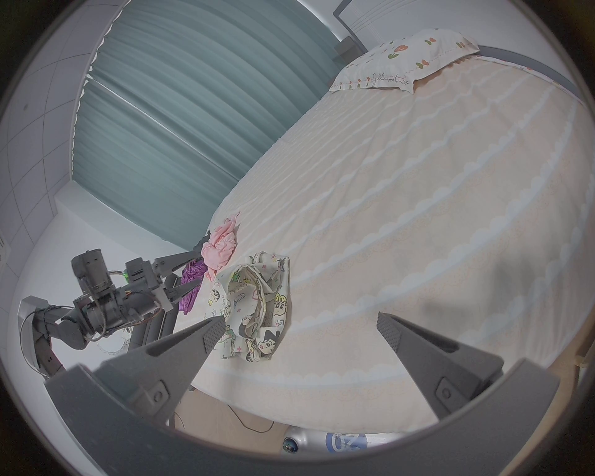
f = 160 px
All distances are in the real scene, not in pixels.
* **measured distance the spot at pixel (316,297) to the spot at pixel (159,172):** 217 centimeters
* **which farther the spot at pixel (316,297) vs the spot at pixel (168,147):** the spot at pixel (168,147)
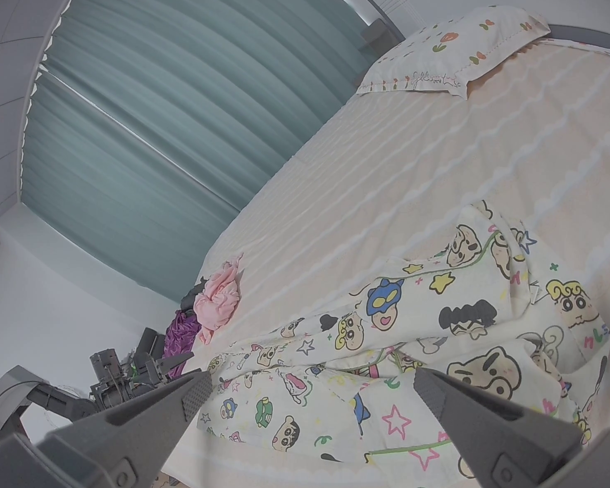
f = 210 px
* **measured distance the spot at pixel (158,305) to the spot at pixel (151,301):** 10 centimeters
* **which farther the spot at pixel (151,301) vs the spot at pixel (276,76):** the spot at pixel (151,301)
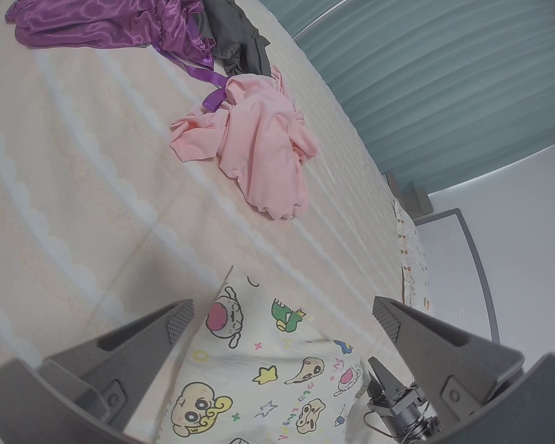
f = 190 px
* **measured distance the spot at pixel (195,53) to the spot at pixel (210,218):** 27 centimeters
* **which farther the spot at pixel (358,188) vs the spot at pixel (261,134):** the spot at pixel (358,188)
